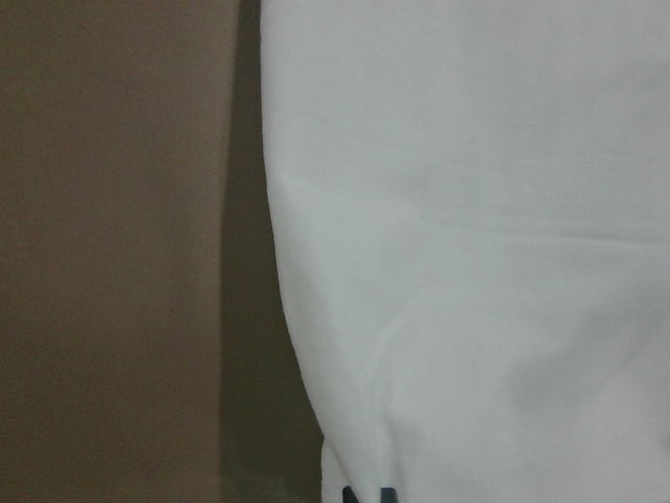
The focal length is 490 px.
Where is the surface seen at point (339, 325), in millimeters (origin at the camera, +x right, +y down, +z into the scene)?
(1, 24, 163)

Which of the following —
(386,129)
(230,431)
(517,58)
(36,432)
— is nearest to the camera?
(36,432)

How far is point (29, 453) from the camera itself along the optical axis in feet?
0.480

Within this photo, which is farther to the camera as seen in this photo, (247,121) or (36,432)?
(247,121)

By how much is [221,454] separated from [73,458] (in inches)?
1.78

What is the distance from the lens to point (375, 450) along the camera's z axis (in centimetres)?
15.5

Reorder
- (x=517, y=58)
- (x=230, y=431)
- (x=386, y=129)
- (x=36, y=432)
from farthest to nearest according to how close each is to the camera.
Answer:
(x=517, y=58) → (x=386, y=129) → (x=230, y=431) → (x=36, y=432)

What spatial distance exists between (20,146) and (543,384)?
0.682 ft

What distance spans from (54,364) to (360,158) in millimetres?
123

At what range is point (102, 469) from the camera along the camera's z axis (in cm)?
15.3

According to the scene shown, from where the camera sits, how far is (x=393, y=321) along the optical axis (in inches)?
6.96

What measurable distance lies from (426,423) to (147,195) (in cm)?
12.3

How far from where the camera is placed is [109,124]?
158 millimetres

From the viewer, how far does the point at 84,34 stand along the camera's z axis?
15.6 cm

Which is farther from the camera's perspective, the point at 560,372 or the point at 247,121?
the point at 560,372

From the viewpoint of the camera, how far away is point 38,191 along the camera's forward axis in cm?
15.0

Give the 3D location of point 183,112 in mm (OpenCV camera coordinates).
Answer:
(-52, -48, 166)

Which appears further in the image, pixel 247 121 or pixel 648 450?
pixel 648 450

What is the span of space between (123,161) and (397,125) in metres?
0.100

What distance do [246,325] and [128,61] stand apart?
3.80 inches

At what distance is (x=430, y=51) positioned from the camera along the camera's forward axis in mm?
197

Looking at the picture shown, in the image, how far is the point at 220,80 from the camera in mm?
171

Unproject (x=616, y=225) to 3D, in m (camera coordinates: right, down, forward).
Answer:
(0.130, -0.013, 0.226)
